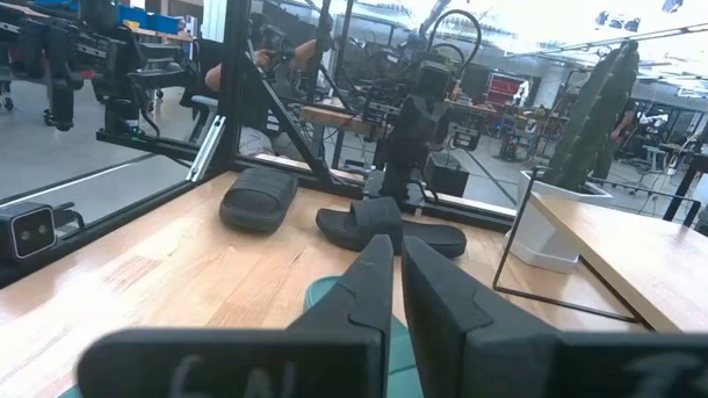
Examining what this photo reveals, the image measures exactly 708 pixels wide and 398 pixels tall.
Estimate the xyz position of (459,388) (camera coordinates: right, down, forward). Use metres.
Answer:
(0.018, 0.032, 0.064)

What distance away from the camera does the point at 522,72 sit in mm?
3848

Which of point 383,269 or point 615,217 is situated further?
point 615,217

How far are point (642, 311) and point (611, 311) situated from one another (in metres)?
0.34

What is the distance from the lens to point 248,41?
707 millimetres

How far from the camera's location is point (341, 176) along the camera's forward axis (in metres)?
0.81

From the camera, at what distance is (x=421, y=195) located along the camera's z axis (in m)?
0.78

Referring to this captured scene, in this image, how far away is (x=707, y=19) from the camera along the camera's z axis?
3342mm

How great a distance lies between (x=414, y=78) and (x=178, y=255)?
0.45 meters

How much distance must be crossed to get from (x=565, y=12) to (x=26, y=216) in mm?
4408

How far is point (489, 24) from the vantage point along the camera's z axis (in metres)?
3.79

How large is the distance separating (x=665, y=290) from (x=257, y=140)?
77.7cm

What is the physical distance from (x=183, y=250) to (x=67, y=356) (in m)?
0.18

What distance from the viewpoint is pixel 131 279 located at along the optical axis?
39.8cm

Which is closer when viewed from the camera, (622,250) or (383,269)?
(383,269)

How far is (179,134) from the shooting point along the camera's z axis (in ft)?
2.98

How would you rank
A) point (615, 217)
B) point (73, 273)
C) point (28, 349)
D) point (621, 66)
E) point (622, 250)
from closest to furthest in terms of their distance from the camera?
point (28, 349) → point (622, 250) → point (73, 273) → point (615, 217) → point (621, 66)

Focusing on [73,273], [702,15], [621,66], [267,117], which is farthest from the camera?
[702,15]

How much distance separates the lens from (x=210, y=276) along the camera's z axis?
428 mm

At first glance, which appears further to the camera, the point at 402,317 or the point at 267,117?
the point at 267,117

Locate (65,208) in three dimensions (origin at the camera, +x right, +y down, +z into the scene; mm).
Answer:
(-323, 10, 426)

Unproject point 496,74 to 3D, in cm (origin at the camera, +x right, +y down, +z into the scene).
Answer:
(147.9, -128.9, 391.5)

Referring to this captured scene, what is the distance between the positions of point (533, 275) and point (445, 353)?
1.928 feet
